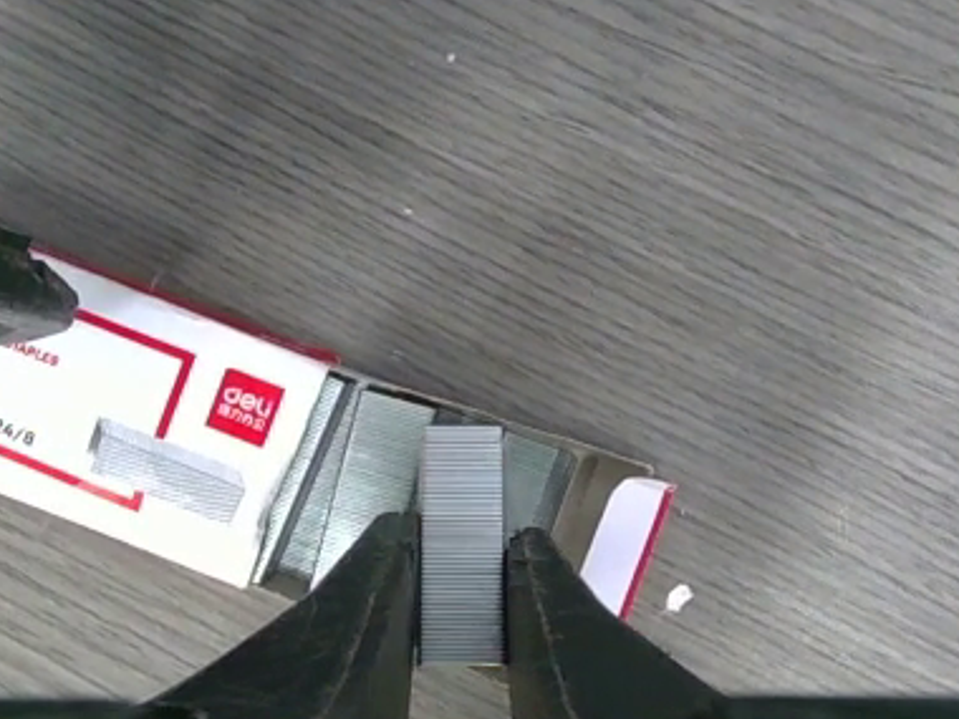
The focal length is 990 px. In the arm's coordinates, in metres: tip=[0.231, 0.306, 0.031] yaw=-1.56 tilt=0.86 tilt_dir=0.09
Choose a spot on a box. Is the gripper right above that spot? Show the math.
Box: at (215, 442)
Spot straight below the gripper: (457, 547)
Error right in the picture ≈ -0.038 m
Error up in the picture ≈ 0.015 m
Picture right, in the arm's axes = (cos(yaw), sin(yaw)) = (cos(-1.56), sin(-1.56)) = (0.011, -1.000)
Picture up, in the arm's axes = (-sin(yaw), cos(yaw)) = (1.000, 0.011)
Move = error right · picture right + error up · picture up = -0.038 · (0.011, -1.000) + 0.015 · (1.000, 0.011) = (0.015, 0.038) m
Goal = tip + move = (0.231, 0.306) + (0.015, 0.038) = (0.246, 0.344) m
Length of the move = √(0.015² + 0.038²) = 0.041 m
Lined up (within 0.02 m)? 0.041 ≥ 0.02, so no
